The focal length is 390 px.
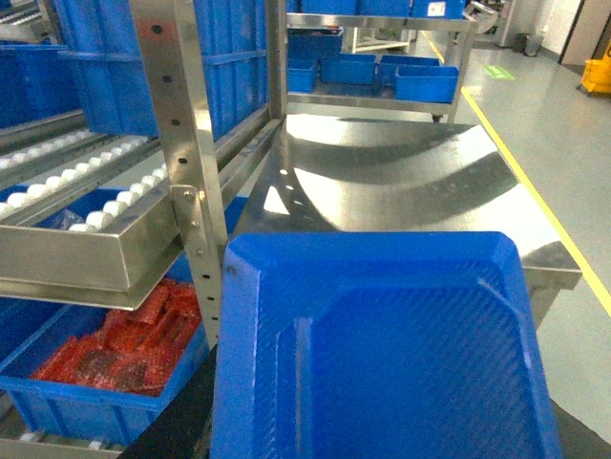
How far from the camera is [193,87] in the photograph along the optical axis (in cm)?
45.3

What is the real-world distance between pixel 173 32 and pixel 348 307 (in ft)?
1.449

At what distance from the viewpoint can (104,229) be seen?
421mm

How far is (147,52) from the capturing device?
0.420m

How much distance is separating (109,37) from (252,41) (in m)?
0.355

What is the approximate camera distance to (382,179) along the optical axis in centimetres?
81.1

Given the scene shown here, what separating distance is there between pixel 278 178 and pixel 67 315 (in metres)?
0.604

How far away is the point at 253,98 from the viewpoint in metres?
1.062

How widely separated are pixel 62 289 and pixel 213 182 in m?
0.226

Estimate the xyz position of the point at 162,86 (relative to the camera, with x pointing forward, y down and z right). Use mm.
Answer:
(443, -177, -175)

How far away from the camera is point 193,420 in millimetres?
69

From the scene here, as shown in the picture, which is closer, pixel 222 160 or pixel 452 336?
pixel 452 336

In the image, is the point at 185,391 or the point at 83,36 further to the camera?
the point at 83,36

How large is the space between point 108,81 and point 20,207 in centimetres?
41.4

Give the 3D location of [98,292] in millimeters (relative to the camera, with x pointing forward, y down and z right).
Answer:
(460, 63, -259)

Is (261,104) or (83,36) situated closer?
(83,36)

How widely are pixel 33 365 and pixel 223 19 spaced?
84.0cm

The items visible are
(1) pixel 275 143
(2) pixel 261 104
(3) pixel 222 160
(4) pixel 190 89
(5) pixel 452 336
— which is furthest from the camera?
(2) pixel 261 104

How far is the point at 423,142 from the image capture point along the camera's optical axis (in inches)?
38.48

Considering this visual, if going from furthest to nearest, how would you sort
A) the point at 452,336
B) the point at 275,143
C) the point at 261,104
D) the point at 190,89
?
the point at 261,104 > the point at 275,143 > the point at 190,89 > the point at 452,336

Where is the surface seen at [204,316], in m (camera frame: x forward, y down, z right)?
(0.671, 0.134, -0.191)

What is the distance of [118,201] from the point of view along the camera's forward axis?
0.560 metres

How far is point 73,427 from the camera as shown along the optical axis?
0.776 meters
